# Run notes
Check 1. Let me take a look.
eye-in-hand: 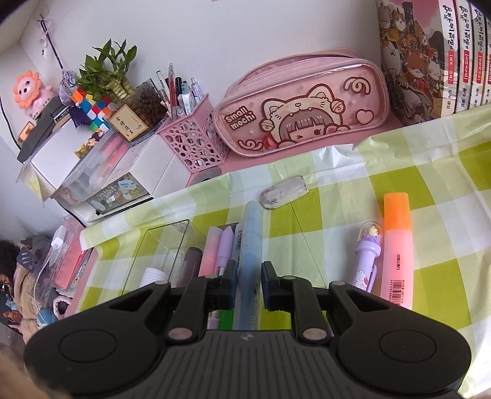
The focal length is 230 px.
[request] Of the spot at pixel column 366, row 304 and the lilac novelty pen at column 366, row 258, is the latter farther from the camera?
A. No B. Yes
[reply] B
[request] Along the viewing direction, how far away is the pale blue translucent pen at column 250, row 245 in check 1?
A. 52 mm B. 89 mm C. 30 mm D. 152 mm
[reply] D
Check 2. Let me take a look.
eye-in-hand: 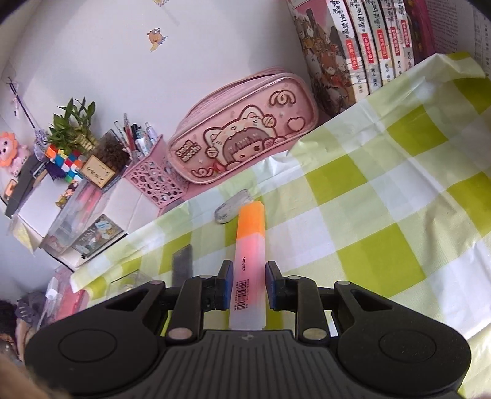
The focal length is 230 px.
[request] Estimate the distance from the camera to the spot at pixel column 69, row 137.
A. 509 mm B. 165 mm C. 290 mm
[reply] C
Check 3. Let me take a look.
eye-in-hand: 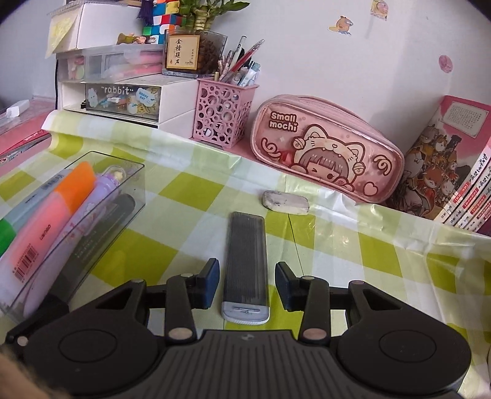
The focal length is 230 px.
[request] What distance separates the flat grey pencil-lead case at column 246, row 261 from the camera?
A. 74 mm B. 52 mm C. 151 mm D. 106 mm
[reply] C
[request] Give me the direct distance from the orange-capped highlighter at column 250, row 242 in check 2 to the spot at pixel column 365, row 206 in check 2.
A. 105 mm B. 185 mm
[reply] A
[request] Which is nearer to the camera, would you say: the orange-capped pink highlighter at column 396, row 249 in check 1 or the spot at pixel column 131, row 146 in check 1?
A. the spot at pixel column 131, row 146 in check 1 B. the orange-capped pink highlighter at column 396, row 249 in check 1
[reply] B
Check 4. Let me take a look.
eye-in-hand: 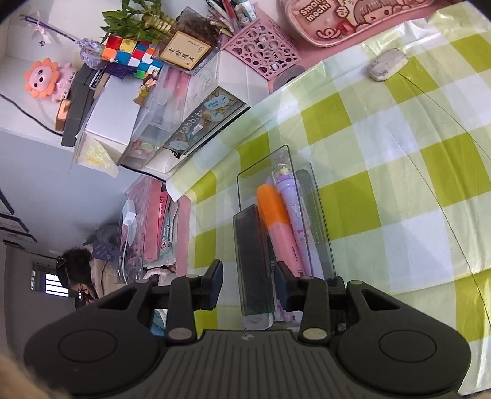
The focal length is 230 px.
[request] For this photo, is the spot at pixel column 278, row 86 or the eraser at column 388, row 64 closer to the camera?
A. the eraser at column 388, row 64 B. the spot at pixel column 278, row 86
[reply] A
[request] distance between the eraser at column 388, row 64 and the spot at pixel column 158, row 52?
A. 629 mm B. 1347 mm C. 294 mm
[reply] C
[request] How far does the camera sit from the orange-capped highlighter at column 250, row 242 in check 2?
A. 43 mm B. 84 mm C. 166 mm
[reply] C
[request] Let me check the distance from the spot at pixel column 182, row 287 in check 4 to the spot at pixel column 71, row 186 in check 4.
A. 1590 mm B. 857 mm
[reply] B
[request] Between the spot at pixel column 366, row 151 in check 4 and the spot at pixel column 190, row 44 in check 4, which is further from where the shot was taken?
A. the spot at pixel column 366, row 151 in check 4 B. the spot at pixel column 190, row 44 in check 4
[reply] B
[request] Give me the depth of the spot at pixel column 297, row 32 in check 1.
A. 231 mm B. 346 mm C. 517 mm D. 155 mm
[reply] A
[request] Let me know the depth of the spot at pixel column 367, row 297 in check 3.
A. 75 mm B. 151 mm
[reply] A
